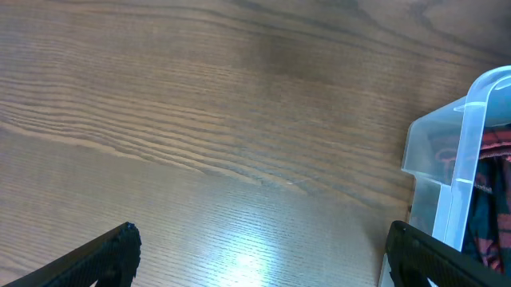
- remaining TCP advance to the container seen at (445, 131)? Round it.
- roughly 15 centimeters
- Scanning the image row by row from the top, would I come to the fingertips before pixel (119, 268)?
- yes
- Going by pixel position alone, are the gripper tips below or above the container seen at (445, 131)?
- below
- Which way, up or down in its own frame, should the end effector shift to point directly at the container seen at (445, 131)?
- down
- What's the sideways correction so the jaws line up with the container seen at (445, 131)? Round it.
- 17 centimeters to the right
